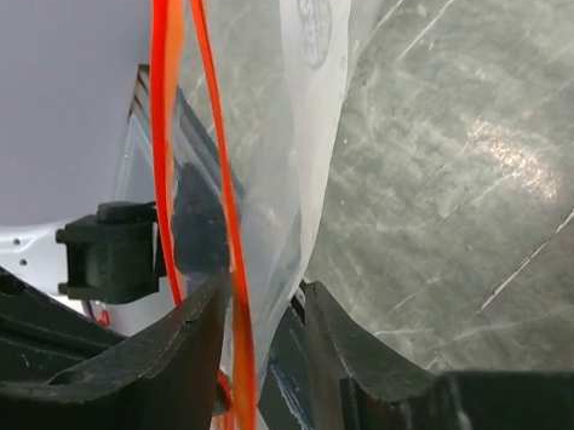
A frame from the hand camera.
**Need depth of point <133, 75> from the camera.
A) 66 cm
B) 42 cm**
A)

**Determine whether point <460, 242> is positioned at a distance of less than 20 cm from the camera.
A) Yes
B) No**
B)

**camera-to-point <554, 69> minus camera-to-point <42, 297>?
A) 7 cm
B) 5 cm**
A)

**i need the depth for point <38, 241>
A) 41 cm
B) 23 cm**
A)

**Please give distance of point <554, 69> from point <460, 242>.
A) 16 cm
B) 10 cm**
B)

